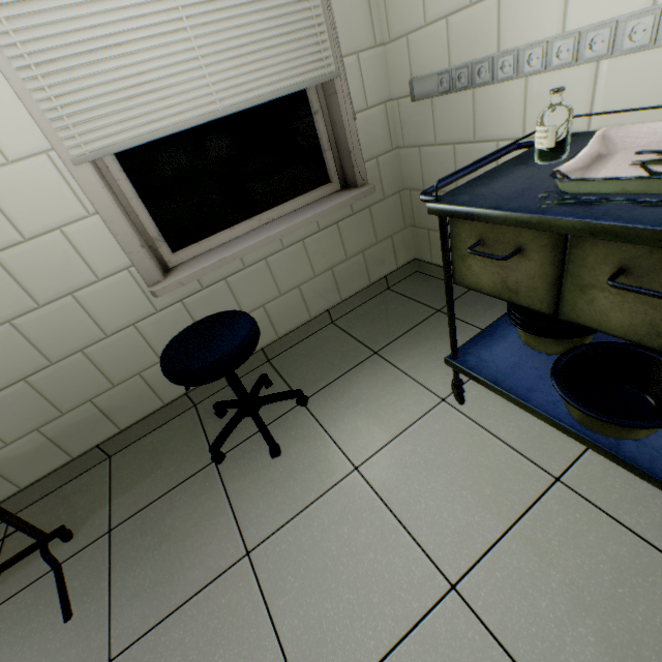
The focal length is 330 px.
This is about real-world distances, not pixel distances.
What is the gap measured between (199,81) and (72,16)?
42 cm

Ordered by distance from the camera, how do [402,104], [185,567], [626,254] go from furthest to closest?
[402,104], [185,567], [626,254]

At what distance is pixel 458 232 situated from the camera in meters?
0.98

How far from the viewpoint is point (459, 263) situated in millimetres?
1041

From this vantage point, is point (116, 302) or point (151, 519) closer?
point (151, 519)

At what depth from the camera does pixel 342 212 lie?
2.01 meters

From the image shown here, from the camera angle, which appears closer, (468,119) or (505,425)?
(505,425)

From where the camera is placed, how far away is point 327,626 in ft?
3.23

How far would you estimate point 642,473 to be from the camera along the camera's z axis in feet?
2.76

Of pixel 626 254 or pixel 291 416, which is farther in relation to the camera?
pixel 291 416

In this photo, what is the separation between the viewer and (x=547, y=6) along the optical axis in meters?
1.14

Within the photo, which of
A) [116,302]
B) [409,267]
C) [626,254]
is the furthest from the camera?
[409,267]

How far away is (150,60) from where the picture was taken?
128 cm

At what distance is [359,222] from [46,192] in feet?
5.02

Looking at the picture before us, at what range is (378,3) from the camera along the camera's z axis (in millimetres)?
1663

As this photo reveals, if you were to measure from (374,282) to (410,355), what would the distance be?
721 mm

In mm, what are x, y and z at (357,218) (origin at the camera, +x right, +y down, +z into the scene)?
(165, -704, 2076)

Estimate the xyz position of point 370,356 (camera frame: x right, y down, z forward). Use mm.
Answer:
(227, 144, 1883)

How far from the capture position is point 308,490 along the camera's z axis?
1341 mm

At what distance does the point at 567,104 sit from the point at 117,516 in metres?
2.52

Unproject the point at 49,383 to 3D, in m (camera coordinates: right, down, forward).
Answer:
(-1.32, 0.25, 1.56)

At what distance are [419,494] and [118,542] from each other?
4.16 ft

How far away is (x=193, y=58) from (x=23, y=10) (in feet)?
1.72
